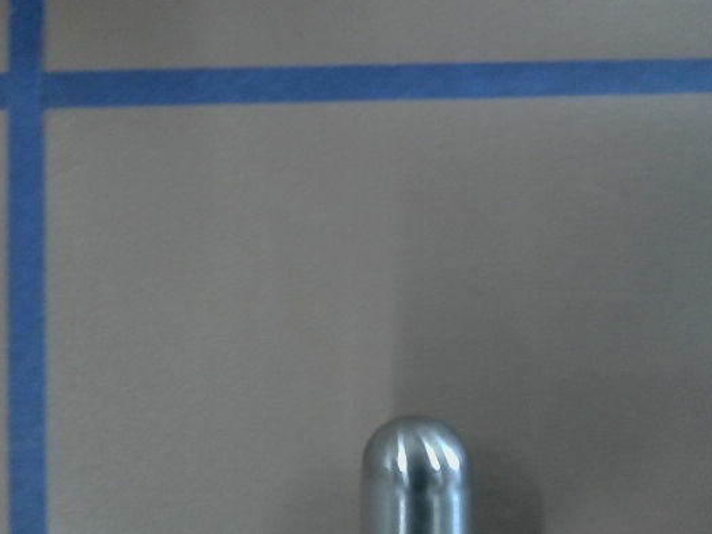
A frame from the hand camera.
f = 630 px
point (67, 31) range from camera:
17.2 cm.
point (555, 75) range from camera:
17.5 cm.
point (389, 445) distance from lens:
15.1 cm.
lens-to-point (273, 333) distance:
17.1 cm.
estimated 3D distance, point (555, 75) to point (680, 197):
4.9 cm.
point (680, 197) camera distance:
17.5 cm.
lens-to-point (314, 530) distance:
16.9 cm.
point (67, 31) distance from point (314, 530):
14.9 cm.
